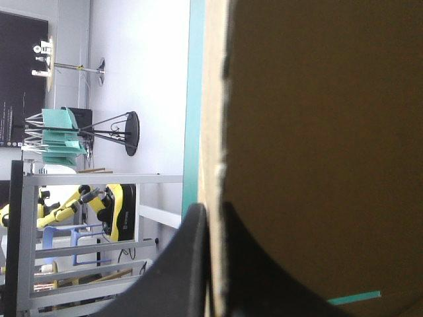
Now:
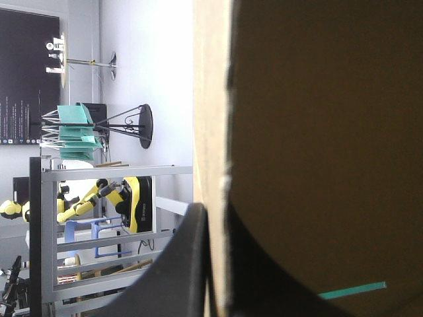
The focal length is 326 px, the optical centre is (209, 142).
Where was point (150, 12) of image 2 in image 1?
[141, 20]
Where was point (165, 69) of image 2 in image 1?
[154, 77]
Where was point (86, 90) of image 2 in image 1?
[72, 94]
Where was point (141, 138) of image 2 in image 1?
[127, 145]
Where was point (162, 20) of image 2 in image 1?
[153, 29]
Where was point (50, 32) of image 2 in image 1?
[38, 35]
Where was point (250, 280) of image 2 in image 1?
on the gripper
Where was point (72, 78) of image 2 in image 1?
[58, 82]
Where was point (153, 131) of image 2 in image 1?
[139, 138]
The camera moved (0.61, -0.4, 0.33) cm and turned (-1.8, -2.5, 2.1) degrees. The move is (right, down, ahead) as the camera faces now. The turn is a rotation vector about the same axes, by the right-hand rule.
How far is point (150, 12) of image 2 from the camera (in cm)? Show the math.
Same point in image 1: (141, 20)
Lens distortion: small
Corrected for the turn = (141, 20) rotated by (1.8, 2.5, -2.1) degrees = (150, 12)
Parallax in x = 150 - 150 = 0 px, too small to triangulate
Depth ≈ 290.1 cm
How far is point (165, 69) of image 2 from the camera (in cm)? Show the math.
Same point in image 1: (154, 77)
Lens distortion: small
Corrected for the turn = (154, 77) rotated by (1.8, 2.5, -2.1) degrees = (166, 69)
Parallax in x = 166 - 165 = 1 px, too small to triangulate
Depth ≈ 263.7 cm
